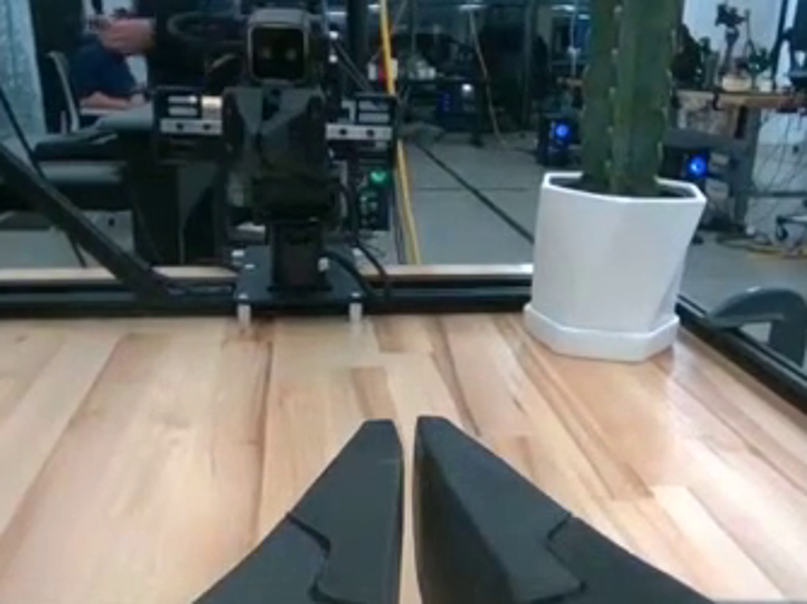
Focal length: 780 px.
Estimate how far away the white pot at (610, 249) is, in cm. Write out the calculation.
Physical span ≈ 13.4 cm
Edge pixels: (603, 357), (622, 199)
Apparent span = √((622 − 603)² + (357 − 199)²) = 159 px
Depth = focal length × physical span / apparent span = 780 × 13.4 / 159 = 65.7 cm
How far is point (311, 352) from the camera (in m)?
0.680
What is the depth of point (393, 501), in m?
0.077
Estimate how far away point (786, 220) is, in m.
4.452
